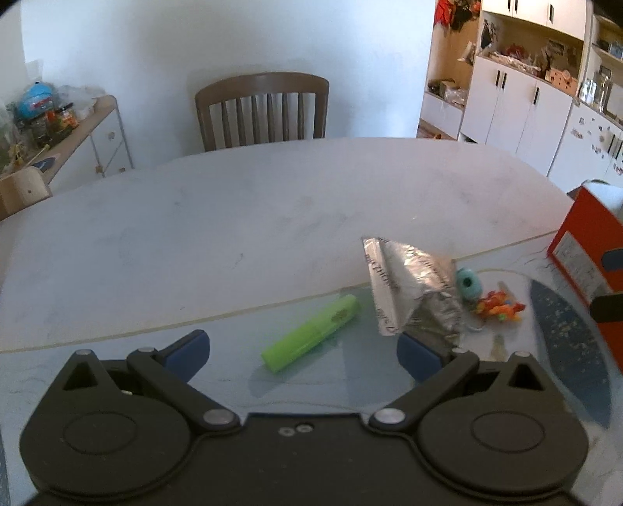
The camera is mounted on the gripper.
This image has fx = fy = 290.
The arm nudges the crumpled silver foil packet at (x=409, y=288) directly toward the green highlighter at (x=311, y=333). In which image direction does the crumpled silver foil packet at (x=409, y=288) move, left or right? left
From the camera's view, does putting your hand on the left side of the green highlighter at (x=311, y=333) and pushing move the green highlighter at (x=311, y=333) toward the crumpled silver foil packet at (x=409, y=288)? yes
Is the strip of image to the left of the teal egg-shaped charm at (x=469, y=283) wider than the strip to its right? yes
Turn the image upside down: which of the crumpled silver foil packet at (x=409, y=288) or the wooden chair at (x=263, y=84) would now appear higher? the crumpled silver foil packet
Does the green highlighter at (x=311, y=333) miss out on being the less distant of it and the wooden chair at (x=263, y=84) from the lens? no
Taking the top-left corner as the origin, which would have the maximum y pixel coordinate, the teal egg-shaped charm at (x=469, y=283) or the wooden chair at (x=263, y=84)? the teal egg-shaped charm
